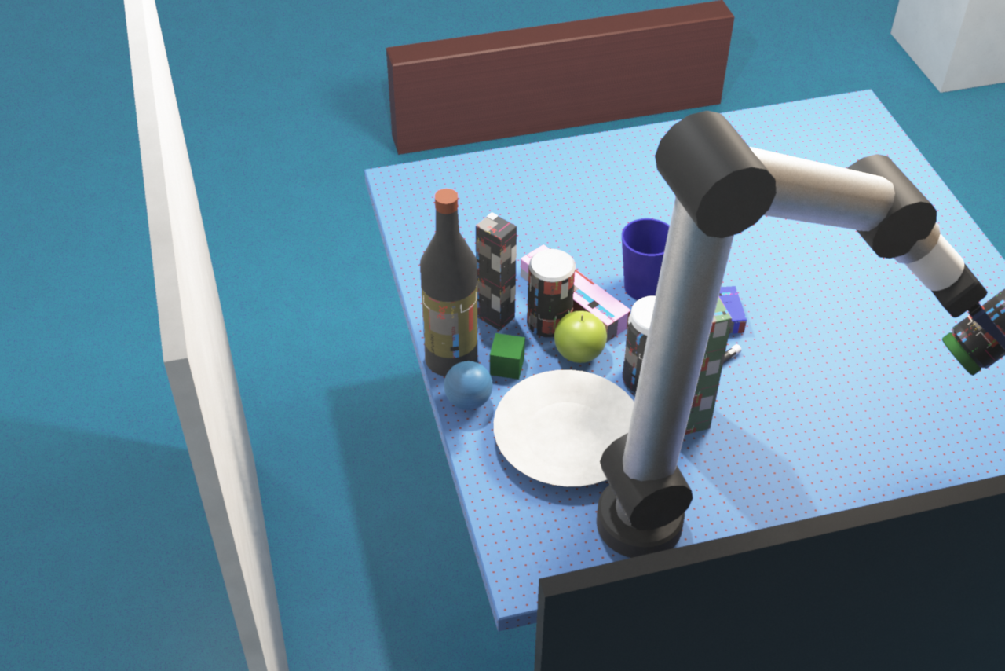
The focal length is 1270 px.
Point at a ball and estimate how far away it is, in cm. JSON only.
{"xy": [468, 385], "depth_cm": 170.5}
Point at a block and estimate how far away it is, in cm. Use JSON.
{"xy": [507, 356], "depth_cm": 176.3}
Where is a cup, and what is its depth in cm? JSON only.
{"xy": [641, 264], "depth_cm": 183.6}
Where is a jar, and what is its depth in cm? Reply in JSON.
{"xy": [977, 339], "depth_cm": 157.3}
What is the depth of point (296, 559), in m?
2.423
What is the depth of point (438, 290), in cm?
167.2
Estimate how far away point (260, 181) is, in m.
3.193
